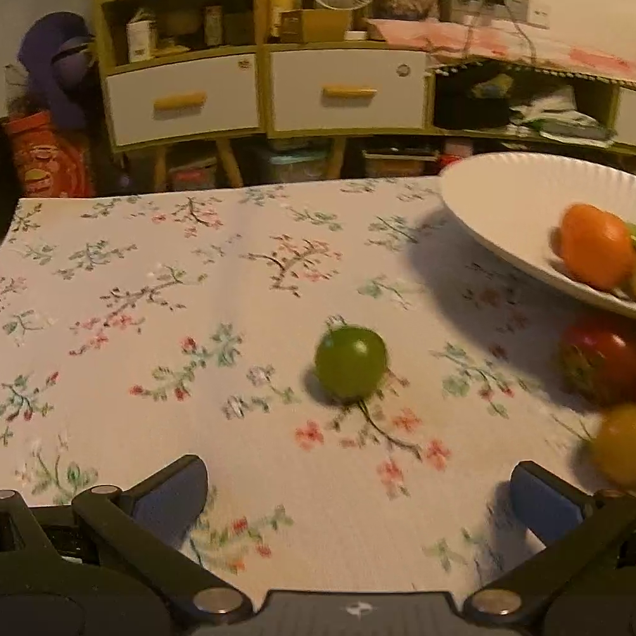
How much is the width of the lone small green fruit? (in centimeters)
around 2.7 centimeters
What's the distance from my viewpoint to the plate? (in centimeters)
around 26.8 centimeters
